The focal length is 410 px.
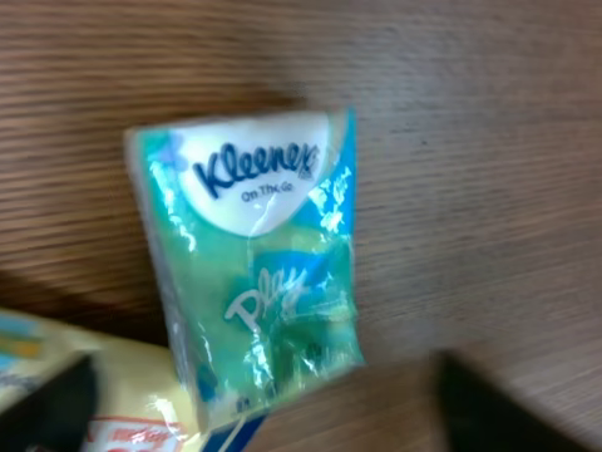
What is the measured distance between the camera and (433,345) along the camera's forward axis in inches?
7.58

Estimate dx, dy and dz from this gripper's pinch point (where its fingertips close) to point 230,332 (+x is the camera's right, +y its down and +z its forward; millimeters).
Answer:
(-7, -11, -7)

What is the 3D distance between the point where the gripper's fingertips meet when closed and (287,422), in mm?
88

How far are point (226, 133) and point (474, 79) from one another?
100 mm

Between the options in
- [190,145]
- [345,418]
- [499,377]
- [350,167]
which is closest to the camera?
[190,145]

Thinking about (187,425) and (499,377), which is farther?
(499,377)

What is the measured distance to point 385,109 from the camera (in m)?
0.129

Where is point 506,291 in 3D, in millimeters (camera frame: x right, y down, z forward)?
(97, 31, 201)

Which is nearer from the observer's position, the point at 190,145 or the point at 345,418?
the point at 190,145

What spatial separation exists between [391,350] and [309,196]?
0.375 feet

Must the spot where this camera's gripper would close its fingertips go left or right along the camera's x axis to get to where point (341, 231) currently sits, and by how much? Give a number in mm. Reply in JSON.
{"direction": "right", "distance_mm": 18}

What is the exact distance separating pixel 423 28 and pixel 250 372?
0.356 feet

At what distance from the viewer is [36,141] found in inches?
3.51

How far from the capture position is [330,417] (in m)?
0.180

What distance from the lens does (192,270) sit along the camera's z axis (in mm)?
83

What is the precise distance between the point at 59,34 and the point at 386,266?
12.6 cm

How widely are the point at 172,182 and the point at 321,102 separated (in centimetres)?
5.8

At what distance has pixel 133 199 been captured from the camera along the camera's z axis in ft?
0.343

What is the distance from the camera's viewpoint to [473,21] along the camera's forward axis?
131 millimetres

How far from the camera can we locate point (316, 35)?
11.0 cm

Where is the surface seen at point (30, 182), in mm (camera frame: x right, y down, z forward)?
(-64, -10, 92)

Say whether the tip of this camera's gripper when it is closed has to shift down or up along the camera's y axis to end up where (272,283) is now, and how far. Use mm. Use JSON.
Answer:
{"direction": "up", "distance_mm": 21}

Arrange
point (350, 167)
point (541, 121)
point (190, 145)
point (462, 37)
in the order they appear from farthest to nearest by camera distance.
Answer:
1. point (541, 121)
2. point (462, 37)
3. point (350, 167)
4. point (190, 145)

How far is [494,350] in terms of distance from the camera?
0.718 ft

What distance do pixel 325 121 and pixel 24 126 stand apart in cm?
6.8

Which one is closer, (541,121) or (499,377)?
(541,121)

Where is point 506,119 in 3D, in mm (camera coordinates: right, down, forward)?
(75, -39, 154)
